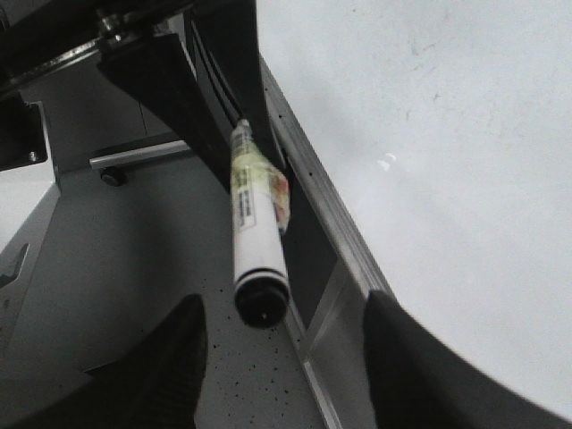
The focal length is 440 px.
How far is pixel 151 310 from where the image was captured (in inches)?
45.28

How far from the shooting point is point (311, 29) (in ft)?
1.197

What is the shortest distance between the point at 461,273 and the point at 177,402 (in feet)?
0.706

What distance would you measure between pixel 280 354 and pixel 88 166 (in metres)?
0.832

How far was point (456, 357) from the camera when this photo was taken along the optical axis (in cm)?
8.1

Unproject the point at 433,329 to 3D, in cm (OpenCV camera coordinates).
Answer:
(8.7, 7.4, 26.4)

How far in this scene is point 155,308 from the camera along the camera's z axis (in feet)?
3.782

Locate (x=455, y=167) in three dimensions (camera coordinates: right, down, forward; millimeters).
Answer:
(104, -24, 275)

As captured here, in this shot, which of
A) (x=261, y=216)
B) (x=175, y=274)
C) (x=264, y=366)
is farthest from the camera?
(x=175, y=274)

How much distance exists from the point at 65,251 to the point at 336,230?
115.6 cm

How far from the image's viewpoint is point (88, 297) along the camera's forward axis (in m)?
1.169

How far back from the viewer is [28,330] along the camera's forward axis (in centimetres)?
110.9

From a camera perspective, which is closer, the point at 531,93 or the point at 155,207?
the point at 531,93

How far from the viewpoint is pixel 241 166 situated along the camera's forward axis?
0.544ft

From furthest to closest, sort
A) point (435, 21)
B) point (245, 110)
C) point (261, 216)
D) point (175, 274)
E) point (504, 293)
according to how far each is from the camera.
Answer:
point (175, 274), point (435, 21), point (504, 293), point (245, 110), point (261, 216)

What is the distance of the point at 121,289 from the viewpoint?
1184 mm

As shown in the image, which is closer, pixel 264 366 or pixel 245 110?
pixel 245 110

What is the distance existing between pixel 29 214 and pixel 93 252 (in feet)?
2.897

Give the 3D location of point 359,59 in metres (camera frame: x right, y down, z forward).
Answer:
(0.053, -0.110, 0.331)

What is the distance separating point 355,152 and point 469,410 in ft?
0.863

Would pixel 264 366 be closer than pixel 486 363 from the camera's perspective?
No

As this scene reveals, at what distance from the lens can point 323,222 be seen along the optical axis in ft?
1.029

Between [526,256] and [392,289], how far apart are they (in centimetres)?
7.8
